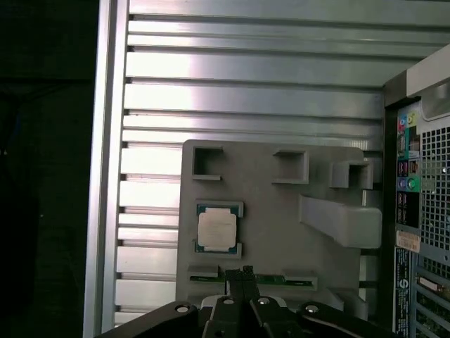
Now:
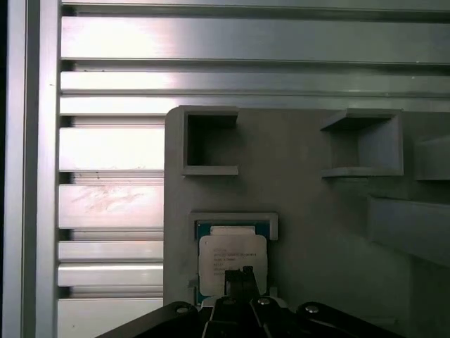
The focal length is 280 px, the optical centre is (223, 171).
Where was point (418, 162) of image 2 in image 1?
[330, 176]
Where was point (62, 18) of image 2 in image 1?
[125, 85]
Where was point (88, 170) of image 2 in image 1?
[136, 173]
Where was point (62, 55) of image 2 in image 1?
[125, 106]
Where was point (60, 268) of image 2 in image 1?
[119, 229]
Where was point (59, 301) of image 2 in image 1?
[118, 247]
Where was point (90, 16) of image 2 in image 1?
[141, 83]
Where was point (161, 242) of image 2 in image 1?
[177, 216]
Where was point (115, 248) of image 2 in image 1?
[151, 219]
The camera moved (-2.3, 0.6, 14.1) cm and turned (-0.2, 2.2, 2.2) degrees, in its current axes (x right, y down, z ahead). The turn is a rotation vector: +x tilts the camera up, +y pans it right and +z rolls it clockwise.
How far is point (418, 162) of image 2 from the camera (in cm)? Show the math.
Same point in image 1: (330, 176)
Lens distortion: small
With the camera's turn undone = (330, 176) rotated by (0.2, -2.2, -2.2) degrees = (318, 171)
Parallax in x = 318 - 418 = -100 px
Pixels from centre = 318 - 223 = 95 px
Depth = (focal length · move right - pixels from centre · move ahead) / parallax = (280 · (-2.3) - 95 · 14.1) / (-100) = (-644 - 1339.5) / (-100) = -1983.5 / (-100) = 19.8 cm
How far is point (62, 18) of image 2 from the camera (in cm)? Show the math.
Same point in image 1: (125, 85)
Lens distortion: small
With the camera's turn undone = (125, 85) rotated by (0.2, -2.2, -2.2) degrees = (109, 87)
Parallax in y = 87 - 18 = 69 px
Pixels from centre = 87 - 171 = -84 px
Depth = (focal length · move down - pixels from centre · move ahead) / parallax = (280 · 0.6 - (-84) · 14.1) / 69 = (168 - (-1184.4)) / 69 = 1352.4 / 69 = 19.6 cm
